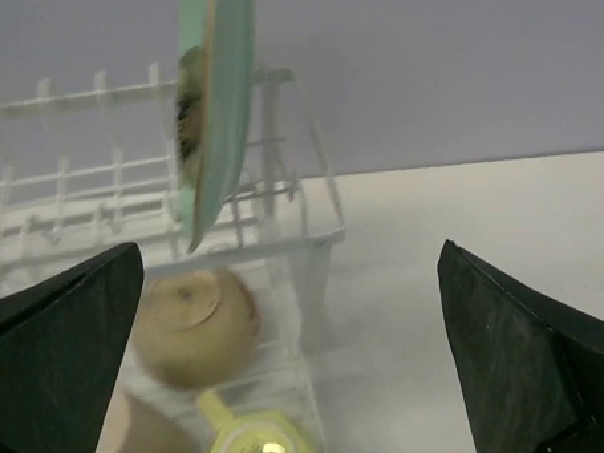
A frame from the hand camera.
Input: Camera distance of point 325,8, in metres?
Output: 0.451m.
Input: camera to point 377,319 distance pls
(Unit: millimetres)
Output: 532mm.
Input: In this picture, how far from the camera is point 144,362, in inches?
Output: 17.2in.
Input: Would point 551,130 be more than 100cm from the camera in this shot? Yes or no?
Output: No.
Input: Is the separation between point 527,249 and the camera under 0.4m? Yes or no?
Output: No.
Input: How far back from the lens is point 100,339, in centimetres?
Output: 12.4cm.
